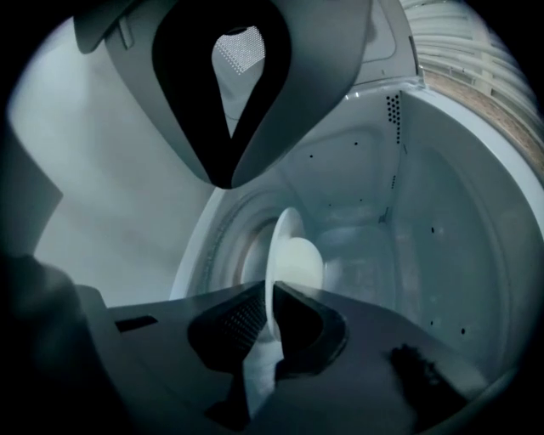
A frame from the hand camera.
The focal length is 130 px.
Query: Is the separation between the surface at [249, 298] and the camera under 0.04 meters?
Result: no
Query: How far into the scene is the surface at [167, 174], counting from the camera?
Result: around 0.096 meters
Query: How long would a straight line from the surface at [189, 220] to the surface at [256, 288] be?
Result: around 0.087 meters
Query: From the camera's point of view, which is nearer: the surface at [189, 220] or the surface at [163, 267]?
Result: the surface at [163, 267]
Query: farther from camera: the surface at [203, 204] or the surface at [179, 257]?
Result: the surface at [203, 204]
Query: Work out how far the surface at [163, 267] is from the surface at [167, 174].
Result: around 0.082 meters
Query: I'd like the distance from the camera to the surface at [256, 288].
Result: around 0.086 meters
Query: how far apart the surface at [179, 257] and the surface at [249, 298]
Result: around 0.072 meters
